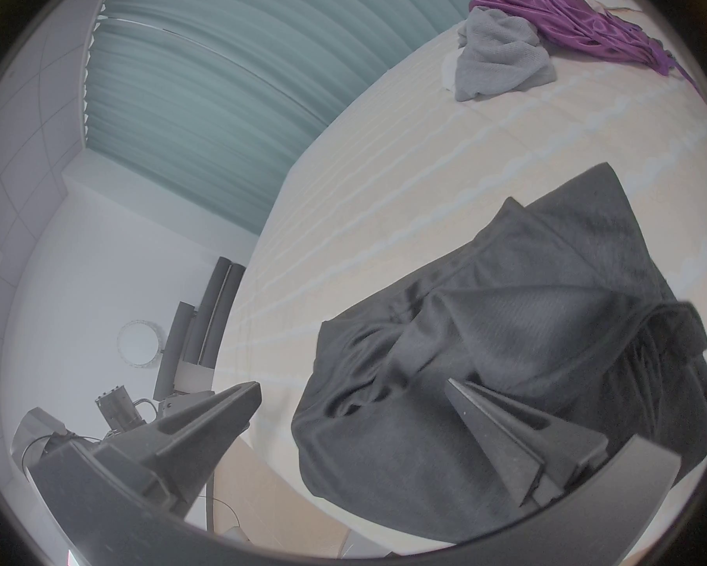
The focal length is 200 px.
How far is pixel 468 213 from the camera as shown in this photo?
0.550 feet

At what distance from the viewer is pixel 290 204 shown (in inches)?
28.81

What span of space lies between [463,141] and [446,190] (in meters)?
0.08

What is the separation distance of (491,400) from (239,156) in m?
2.15

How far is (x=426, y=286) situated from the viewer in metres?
0.16

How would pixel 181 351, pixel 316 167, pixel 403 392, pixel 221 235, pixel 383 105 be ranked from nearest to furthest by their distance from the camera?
pixel 403 392, pixel 383 105, pixel 316 167, pixel 181 351, pixel 221 235

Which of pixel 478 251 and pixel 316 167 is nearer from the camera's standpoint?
pixel 478 251

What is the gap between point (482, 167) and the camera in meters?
0.17

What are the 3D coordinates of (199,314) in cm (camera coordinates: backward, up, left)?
(-172.9, -31.6, 155.8)

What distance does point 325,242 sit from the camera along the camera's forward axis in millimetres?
358

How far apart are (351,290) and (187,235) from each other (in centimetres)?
243.3

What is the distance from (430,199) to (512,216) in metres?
0.10

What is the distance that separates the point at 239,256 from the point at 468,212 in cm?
250.1

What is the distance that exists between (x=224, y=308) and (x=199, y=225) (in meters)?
0.99

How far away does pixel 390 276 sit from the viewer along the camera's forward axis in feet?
0.70

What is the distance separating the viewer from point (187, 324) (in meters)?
1.65

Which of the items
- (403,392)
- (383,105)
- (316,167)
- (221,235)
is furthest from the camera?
(221,235)

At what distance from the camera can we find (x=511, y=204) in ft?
0.41

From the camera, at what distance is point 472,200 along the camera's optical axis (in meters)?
0.17

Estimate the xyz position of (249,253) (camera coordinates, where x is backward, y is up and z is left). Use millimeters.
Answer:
(-2289, 365, 1263)

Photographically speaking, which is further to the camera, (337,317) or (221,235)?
(221,235)

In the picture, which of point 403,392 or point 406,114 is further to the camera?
point 406,114

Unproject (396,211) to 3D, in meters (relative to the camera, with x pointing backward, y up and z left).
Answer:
(-0.246, 0.090, -0.054)
